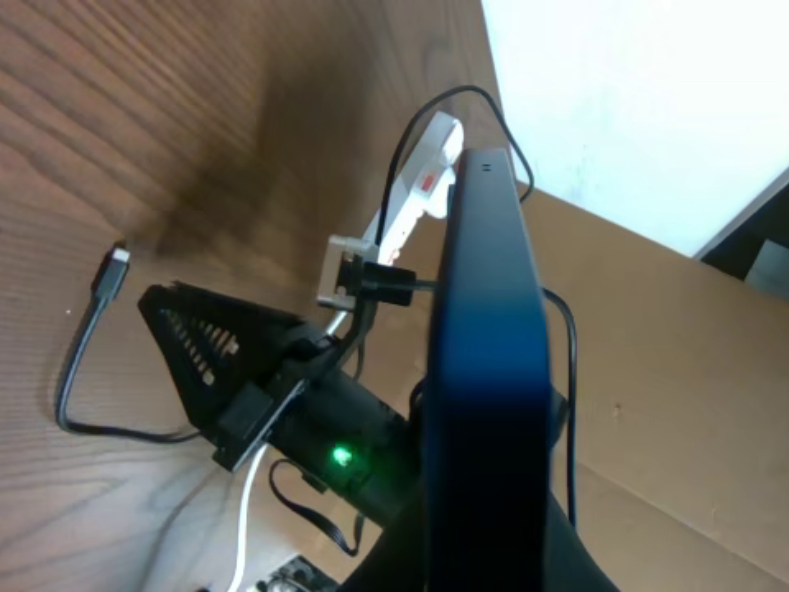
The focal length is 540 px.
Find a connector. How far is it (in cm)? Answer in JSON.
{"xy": [107, 285], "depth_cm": 30.2}
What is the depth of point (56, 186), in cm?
25.1
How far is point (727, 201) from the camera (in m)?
0.701
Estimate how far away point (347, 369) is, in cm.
71.8
